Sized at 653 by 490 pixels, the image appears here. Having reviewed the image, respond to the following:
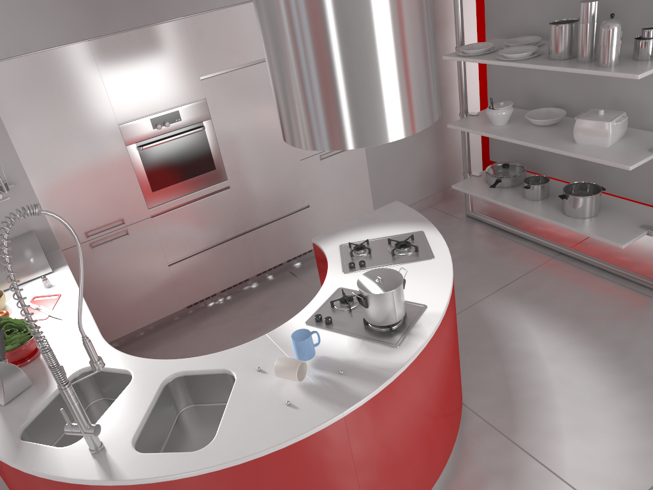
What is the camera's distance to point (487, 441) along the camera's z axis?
283cm

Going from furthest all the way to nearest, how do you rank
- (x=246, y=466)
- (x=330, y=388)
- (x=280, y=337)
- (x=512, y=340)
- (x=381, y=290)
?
(x=512, y=340) > (x=280, y=337) > (x=381, y=290) > (x=330, y=388) > (x=246, y=466)

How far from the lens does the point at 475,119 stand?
169 inches

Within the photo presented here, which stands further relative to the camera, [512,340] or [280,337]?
[512,340]

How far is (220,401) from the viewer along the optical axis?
7.78 ft

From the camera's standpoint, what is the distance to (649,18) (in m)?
3.33

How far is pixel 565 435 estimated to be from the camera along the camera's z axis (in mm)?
2785

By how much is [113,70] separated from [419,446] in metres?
2.76

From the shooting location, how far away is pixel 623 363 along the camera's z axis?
10.3 ft

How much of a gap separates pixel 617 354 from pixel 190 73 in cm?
311

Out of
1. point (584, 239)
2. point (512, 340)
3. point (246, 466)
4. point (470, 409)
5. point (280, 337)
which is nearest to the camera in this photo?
point (246, 466)

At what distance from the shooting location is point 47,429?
7.57 ft

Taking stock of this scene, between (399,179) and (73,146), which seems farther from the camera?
(399,179)

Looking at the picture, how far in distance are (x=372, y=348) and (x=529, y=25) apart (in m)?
2.95

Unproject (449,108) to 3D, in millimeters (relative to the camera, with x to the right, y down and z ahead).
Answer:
(1087, -1199, 4982)

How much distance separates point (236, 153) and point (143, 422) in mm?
2340

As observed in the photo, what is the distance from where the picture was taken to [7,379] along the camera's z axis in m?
2.32

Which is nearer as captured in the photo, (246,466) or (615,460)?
(246,466)

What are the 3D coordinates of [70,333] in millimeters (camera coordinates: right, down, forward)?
(-1231, 425, 2718)

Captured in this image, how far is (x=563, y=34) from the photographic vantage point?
3.35 metres

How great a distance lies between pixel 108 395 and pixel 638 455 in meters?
2.44

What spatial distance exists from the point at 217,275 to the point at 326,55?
106 inches

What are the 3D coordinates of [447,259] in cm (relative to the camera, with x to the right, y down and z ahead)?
(58, 7, 272)
